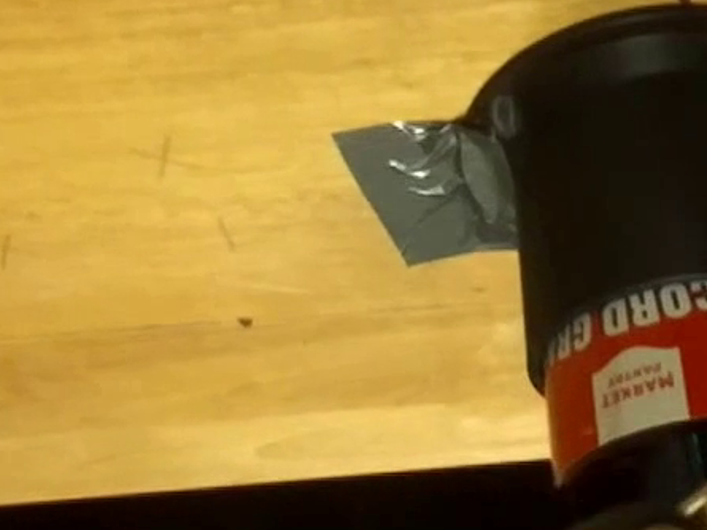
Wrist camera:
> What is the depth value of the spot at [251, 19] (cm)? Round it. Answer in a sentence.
The camera sees the spot at [251, 19] at a depth of 28 centimetres.
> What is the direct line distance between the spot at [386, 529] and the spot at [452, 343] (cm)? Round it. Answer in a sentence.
The straight-line distance between the spot at [386, 529] and the spot at [452, 343] is 31 centimetres.
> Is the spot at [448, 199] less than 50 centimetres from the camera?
Yep
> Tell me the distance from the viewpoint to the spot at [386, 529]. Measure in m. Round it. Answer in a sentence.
The spot at [386, 529] sits 0.71 metres from the camera.
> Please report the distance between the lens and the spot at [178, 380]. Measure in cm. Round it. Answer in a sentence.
In this image, the depth of the spot at [178, 380] is roughly 45 centimetres.
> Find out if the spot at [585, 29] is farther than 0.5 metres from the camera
Nope
